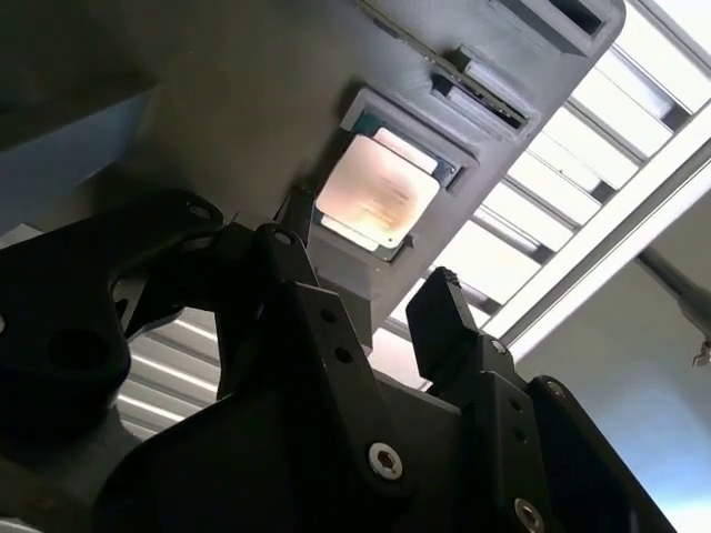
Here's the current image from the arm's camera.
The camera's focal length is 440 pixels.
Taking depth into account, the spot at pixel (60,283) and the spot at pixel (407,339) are 205 millimetres apart.
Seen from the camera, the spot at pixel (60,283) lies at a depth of 69 millimetres.
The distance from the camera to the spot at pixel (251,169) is 191 millimetres.
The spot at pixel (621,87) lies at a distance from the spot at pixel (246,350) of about 185 millimetres.
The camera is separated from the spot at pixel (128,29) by 163 millimetres.
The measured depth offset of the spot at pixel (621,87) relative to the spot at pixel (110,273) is 106 millimetres.
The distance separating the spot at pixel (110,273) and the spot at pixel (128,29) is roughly 132 millimetres.
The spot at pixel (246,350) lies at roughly 94 millimetres from the camera.
